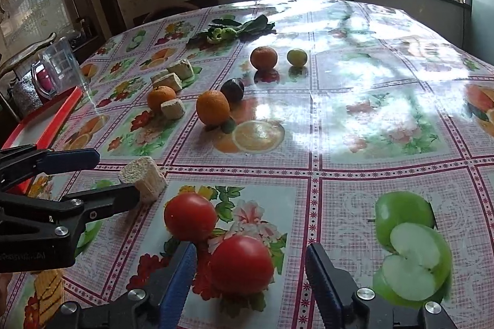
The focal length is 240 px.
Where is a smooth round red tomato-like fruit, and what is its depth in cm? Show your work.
Location: (242, 268)
Opposite edges: (209, 265), (273, 265)
Size in the image = 273 − 209 = 64 px
Actual size ≈ 3.1 cm
Depth = focal length × actual size / size in the image = 240 × 3.1 / 64 = 11.6 cm
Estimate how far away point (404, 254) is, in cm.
11.5
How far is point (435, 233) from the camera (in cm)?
11.3
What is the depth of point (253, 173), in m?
0.182
